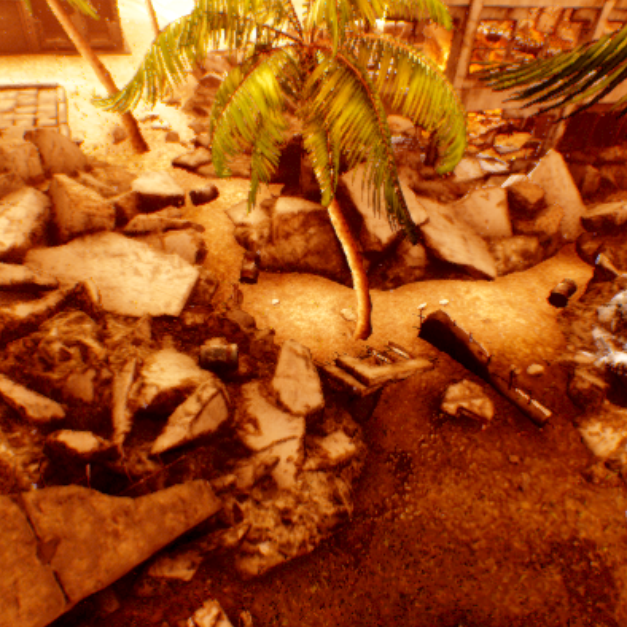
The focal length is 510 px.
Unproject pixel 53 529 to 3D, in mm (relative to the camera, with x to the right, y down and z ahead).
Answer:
(-3897, 3239, 7706)

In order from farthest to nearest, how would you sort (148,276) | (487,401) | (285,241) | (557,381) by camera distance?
(285,241)
(148,276)
(557,381)
(487,401)

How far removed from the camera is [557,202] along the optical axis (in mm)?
17524

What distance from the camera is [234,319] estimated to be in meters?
13.6

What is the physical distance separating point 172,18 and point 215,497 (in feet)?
181

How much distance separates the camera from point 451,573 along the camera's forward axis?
9201 millimetres

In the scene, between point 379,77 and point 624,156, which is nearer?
point 379,77

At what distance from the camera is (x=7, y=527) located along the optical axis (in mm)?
7499

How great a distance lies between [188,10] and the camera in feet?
184

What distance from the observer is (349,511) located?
10.1m

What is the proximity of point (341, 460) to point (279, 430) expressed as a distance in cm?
143

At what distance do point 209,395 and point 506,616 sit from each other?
21.4 feet

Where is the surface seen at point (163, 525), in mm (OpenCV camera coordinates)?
(-2393, 3394, 8161)

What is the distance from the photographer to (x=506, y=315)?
14.0 metres

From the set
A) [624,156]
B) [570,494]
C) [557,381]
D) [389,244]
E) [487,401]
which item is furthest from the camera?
[624,156]

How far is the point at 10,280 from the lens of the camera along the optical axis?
1169cm

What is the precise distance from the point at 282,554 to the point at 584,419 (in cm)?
754

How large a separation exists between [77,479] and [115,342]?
3308mm

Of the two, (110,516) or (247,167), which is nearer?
(110,516)

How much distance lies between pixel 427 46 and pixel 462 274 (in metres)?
19.4

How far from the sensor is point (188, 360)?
459 inches

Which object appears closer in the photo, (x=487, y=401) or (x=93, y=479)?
(x=93, y=479)

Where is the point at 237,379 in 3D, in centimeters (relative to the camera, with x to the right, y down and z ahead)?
(-169, 149, 1145)
